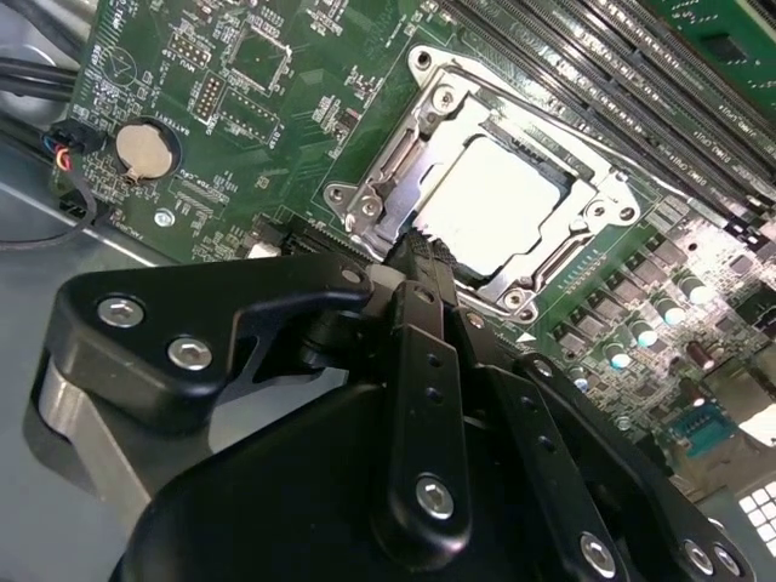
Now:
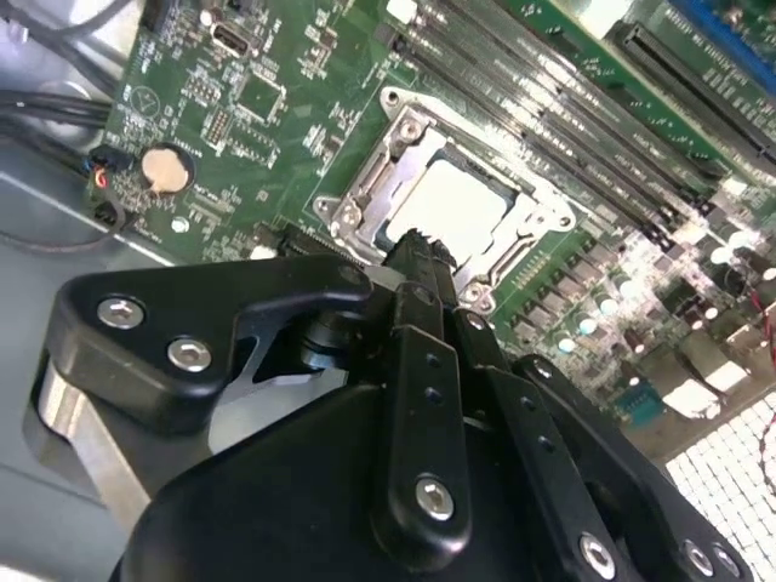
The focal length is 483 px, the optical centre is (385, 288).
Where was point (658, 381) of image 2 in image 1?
[725, 401]
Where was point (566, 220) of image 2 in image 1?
[629, 211]
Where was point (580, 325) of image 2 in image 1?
[638, 337]
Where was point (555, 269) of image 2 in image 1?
[612, 271]
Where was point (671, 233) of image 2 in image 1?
[757, 227]
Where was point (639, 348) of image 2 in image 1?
[708, 364]
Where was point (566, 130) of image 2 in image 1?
[638, 99]
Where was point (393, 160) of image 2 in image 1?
[423, 138]
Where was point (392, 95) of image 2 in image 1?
[423, 56]
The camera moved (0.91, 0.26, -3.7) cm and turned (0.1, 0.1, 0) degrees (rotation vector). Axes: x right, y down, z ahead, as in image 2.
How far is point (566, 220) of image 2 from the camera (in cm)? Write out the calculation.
Match in image 1: (629, 211)
Lens distortion: small
Corrected for the turn = (629, 211) rotated by (-0.1, -0.1, 0) degrees = (628, 212)
Disparity in x = 628 - 566 = 62 px
Pixels from centre = 628 - 385 = 243 px
Depth = (focal length · move right - pixels from centre · move ahead) / disparity = (483 · 0.91 - 243 · (-3.7)) / 62 = (439.53 - (-899.1)) / 62 = 1338.63 / 62 = 21.6 cm
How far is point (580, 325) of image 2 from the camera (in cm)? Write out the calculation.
Match in image 1: (638, 337)
Lens distortion: small
Corrected for the turn = (638, 337) rotated by (-0.1, -0.1, 0) degrees = (637, 338)
Disparity in x = 637 - 580 = 57 px
Pixels from centre = 637 - 385 = 252 px
Depth = (focal length · move right - pixels from centre · move ahead) / disparity = (483 · 0.91 - 252 · (-3.7)) / 57 = (439.53 - (-932.4)) / 57 = 1371.93 / 57 = 24.1 cm
